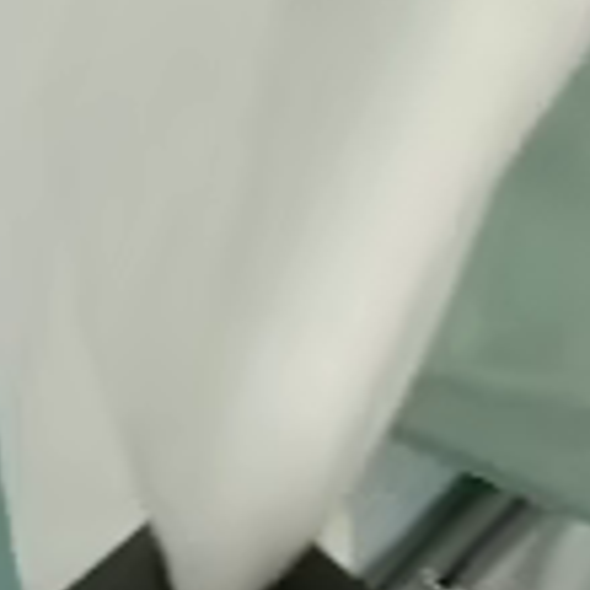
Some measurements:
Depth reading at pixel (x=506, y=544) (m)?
0.494 meters
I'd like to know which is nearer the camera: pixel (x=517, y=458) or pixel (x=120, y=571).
Pixel (x=120, y=571)
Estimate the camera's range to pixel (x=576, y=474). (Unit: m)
0.475 meters
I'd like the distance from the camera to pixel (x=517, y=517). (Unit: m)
0.491 meters
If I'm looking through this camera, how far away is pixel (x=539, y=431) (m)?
0.469 meters
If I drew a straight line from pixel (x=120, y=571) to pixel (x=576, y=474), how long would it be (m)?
0.340 meters
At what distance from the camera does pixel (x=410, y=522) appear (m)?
0.494 meters
